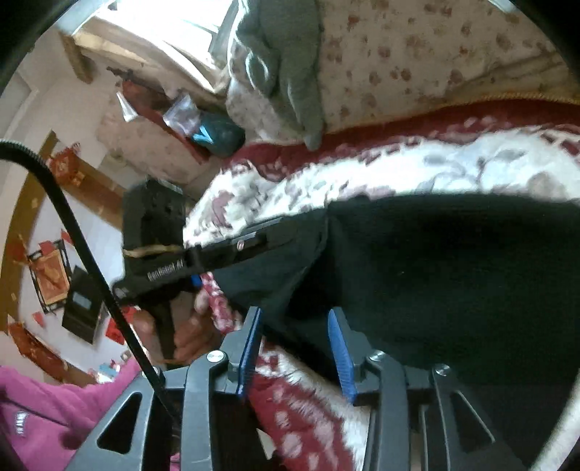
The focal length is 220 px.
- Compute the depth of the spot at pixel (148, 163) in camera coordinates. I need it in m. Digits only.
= 1.39
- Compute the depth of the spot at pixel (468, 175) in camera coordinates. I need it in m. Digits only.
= 0.14
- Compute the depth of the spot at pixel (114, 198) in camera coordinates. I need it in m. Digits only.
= 1.51
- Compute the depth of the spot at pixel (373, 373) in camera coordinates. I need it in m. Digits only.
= 0.07
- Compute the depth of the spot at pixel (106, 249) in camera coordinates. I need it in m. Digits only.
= 1.57
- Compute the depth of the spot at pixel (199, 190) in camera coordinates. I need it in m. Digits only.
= 1.56
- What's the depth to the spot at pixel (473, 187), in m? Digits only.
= 0.13
